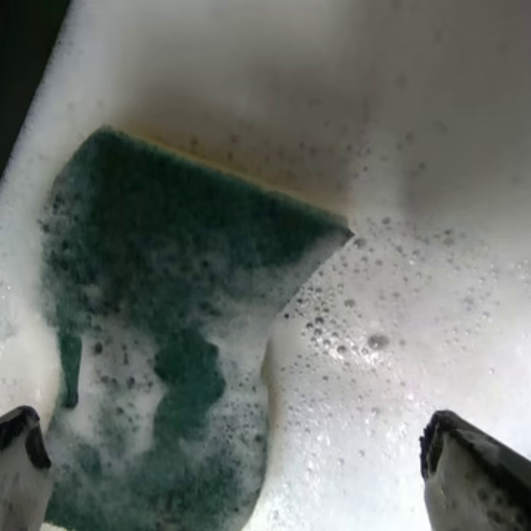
**How long is a straight line from the fingertips to the soapy green sponge at (170, 339)? In centimeters, please. Roughly is fine. Spell it out.**
three centimetres

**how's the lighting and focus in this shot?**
The light is uneven, bright at the lower right and dim toward the top, and the image is a bit soft.

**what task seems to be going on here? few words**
washing up with soapy water

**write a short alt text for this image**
A green scrubbing sponge sits in white soap suds between two gripper fingertips.

